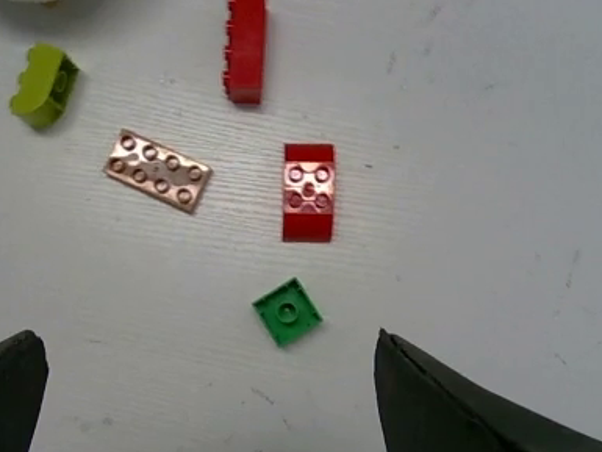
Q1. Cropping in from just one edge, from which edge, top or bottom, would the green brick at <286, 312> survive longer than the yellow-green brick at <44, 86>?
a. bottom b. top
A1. b

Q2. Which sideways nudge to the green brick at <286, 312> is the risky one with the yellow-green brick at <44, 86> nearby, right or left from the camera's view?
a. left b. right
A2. a

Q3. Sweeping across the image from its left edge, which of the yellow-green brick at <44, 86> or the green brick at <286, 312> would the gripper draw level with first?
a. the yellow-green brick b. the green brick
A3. a

